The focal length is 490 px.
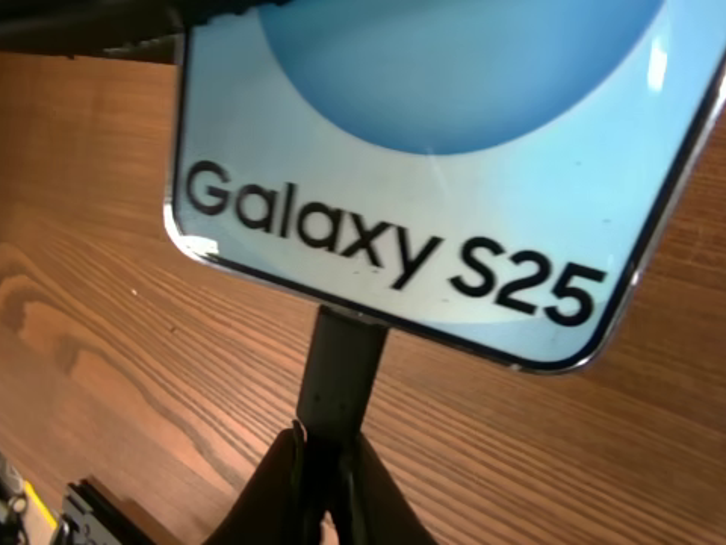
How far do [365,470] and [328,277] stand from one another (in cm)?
2.9

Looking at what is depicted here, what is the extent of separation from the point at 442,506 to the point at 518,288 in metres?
0.281

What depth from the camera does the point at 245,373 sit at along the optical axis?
1.269 feet

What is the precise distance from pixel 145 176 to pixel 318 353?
1.486 feet

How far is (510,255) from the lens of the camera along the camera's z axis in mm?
63

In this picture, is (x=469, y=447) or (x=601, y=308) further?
(x=469, y=447)

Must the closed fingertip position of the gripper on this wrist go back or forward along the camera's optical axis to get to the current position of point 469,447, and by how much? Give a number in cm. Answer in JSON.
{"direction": "forward", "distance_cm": 20.6}

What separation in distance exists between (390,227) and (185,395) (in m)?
0.399

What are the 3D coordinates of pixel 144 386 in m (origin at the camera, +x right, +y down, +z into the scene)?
(-0.205, 0.107, 0.443)

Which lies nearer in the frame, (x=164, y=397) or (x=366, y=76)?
(x=366, y=76)

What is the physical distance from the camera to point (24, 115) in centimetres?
60.4

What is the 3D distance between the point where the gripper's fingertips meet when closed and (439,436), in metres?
0.232

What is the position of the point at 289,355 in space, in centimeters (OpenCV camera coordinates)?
(-5.6, 6.2, 36.8)

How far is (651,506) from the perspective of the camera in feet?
0.841

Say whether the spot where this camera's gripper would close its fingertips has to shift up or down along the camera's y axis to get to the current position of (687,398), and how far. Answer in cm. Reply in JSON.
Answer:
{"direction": "down", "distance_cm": 2.8}

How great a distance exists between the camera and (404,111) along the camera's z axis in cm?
6.5

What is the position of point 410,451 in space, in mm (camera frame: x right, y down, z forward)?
(30, 115, 317)

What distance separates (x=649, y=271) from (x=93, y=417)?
1.625 feet

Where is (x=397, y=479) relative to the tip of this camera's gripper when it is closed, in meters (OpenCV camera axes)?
(0.029, 0.099, 0.225)

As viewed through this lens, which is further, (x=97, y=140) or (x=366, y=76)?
(x=97, y=140)

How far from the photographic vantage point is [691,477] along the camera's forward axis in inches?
9.84

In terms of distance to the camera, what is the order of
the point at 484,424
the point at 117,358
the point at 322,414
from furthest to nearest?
the point at 117,358, the point at 484,424, the point at 322,414

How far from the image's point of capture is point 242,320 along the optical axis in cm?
39.3

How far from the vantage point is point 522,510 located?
0.283 metres

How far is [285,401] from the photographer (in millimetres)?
365

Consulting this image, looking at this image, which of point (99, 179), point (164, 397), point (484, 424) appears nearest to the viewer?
point (484, 424)

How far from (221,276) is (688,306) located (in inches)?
12.67
